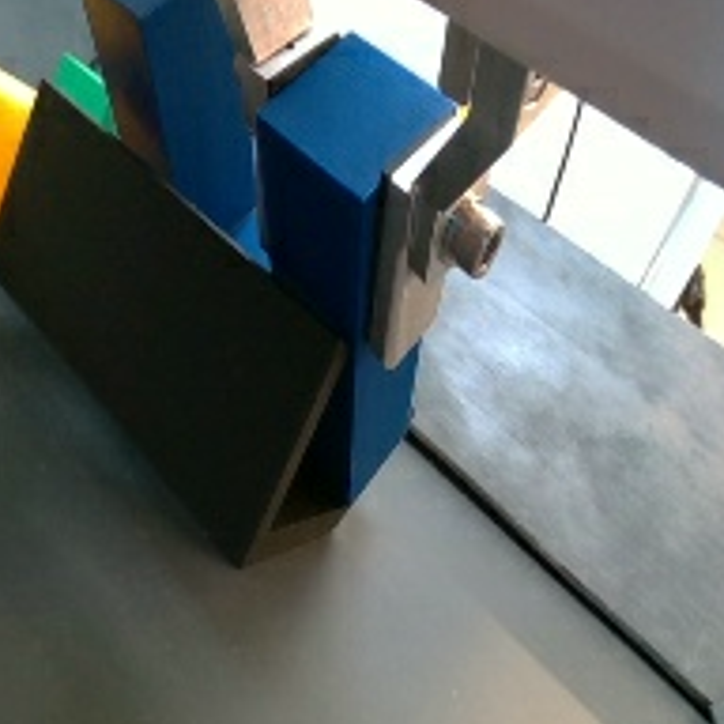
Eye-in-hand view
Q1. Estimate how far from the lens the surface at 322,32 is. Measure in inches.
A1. 5.3 inches

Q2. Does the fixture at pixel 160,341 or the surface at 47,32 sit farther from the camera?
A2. the surface at 47,32

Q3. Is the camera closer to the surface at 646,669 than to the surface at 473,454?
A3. yes

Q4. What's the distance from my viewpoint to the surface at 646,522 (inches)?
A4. 13.9 inches

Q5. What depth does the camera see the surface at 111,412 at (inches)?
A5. 6.2 inches

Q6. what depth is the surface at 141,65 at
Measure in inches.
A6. 5.9 inches

